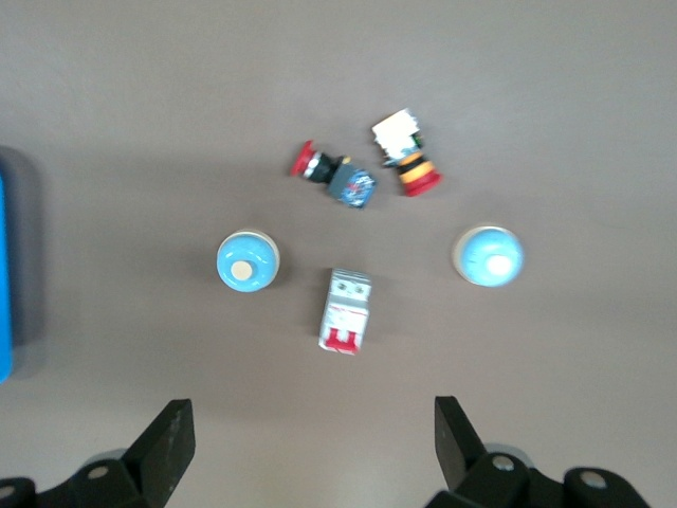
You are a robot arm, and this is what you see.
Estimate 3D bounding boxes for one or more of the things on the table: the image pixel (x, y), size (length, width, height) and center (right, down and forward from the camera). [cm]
blue plastic object: [248, 260]; [5.7, 5.4, 4.3]; [-8.8, 0.5, 41.3] cm
blue plastic object: [486, 256]; [6.2, 5.4, 3.9]; [15.0, 0.0, 41.3] cm

